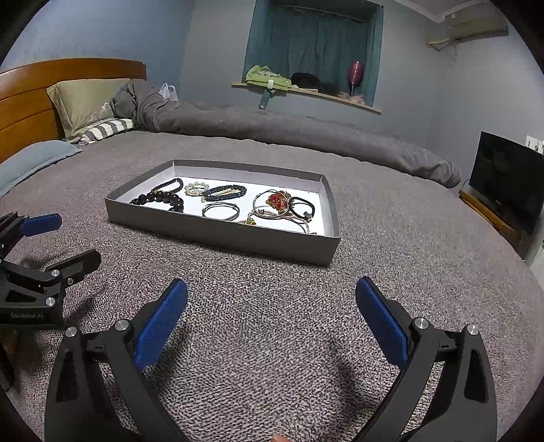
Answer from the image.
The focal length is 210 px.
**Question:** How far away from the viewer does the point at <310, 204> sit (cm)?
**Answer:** Somewhere near 31.5 cm.

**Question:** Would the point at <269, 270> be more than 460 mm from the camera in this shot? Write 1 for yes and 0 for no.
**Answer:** 0

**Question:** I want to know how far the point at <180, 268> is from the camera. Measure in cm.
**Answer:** It's 18.0 cm away.

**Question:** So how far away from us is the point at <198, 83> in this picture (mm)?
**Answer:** Approximately 1876 mm.

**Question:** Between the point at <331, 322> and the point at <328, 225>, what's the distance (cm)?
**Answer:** The distance is about 12.9 cm.

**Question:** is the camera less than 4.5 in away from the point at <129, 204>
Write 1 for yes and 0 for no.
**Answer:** 0

